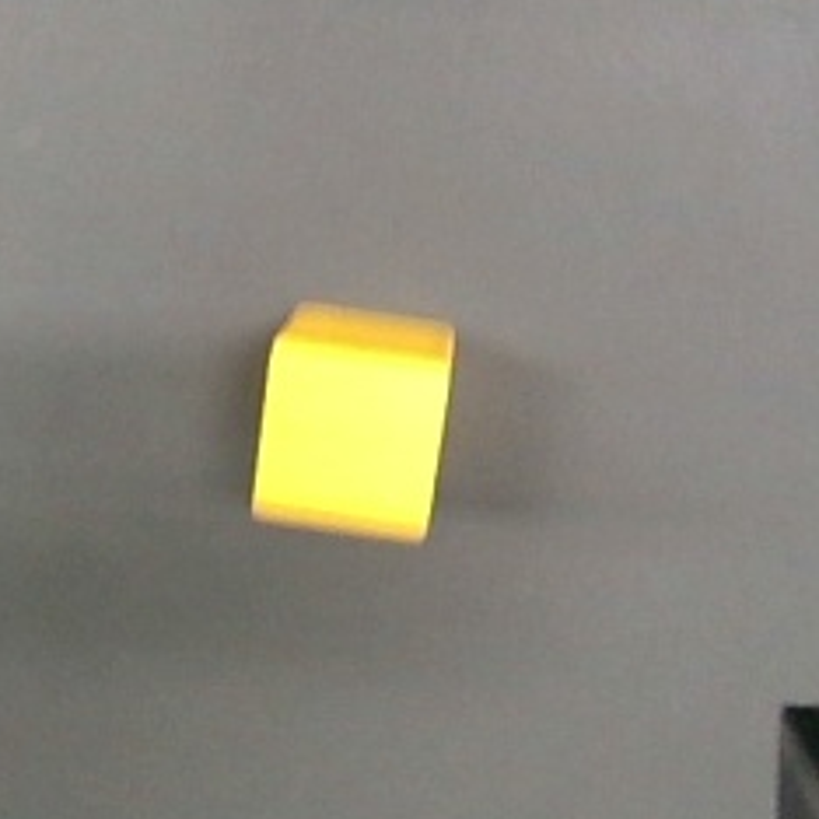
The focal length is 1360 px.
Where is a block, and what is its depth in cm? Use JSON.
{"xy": [358, 376], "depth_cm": 38.1}
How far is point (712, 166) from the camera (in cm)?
41.5
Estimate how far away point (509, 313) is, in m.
0.423
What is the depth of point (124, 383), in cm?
42.7
